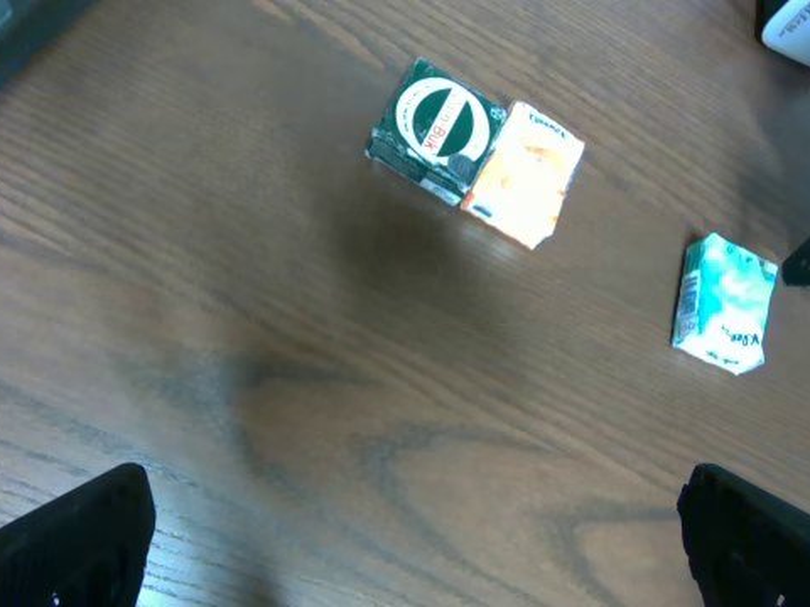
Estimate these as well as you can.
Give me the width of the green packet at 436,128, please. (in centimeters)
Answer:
6.2 centimeters
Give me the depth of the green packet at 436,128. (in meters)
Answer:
0.306 meters
